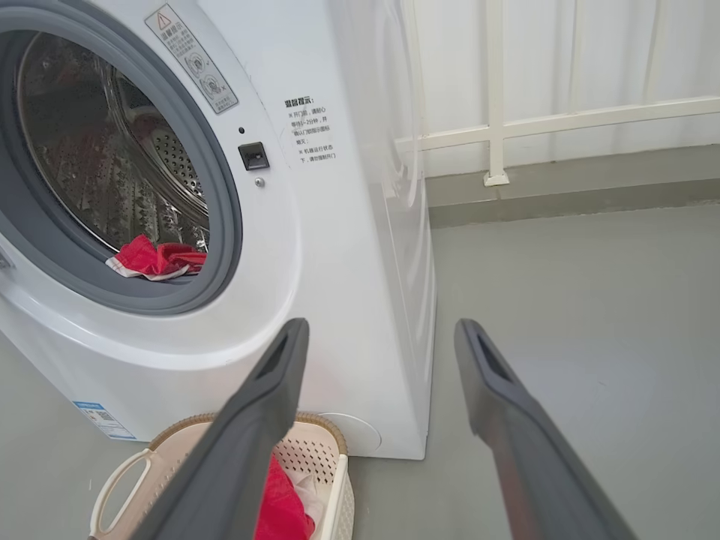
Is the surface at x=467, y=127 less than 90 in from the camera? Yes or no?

Yes

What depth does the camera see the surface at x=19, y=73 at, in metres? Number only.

0.391

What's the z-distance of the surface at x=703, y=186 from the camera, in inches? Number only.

33.2

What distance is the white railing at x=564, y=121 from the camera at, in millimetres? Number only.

961

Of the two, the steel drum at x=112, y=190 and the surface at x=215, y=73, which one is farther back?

steel drum at x=112, y=190

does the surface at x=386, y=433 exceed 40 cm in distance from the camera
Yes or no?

Yes

